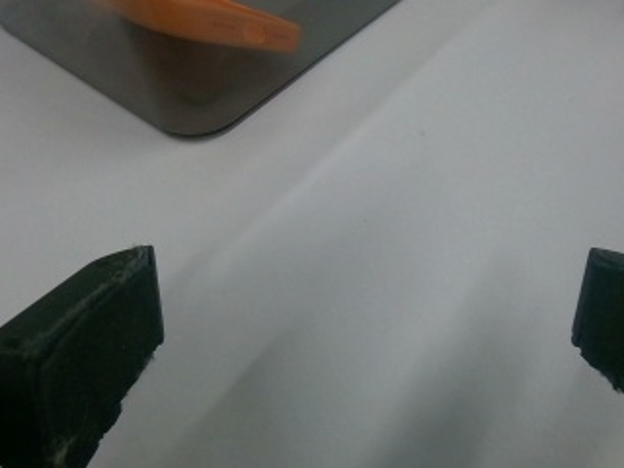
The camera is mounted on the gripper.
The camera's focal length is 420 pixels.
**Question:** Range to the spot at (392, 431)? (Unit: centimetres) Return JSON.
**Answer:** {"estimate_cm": 11.5}

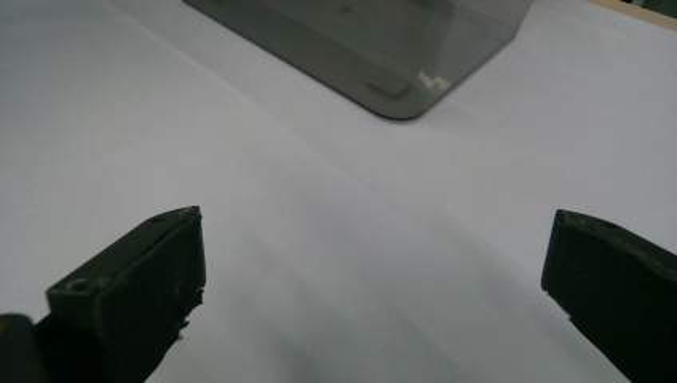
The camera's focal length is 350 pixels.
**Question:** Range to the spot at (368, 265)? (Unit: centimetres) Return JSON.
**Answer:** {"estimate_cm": 14.3}

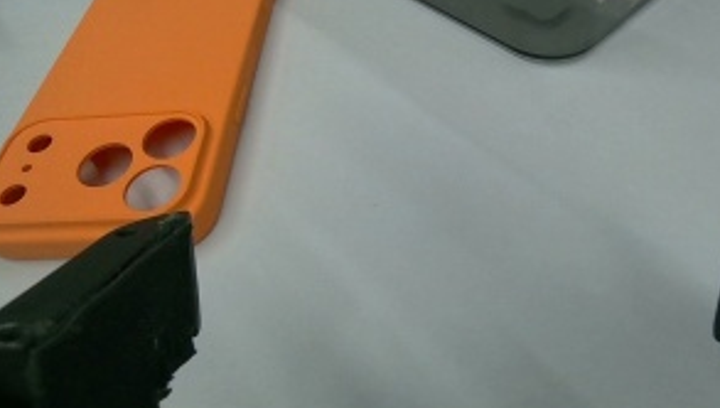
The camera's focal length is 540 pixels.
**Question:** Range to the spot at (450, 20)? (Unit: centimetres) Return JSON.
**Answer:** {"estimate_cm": 21.0}

